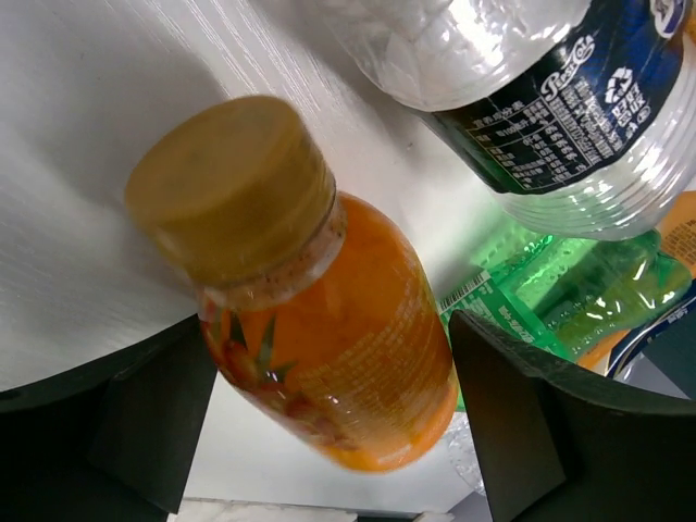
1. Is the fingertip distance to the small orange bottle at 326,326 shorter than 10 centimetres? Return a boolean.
true
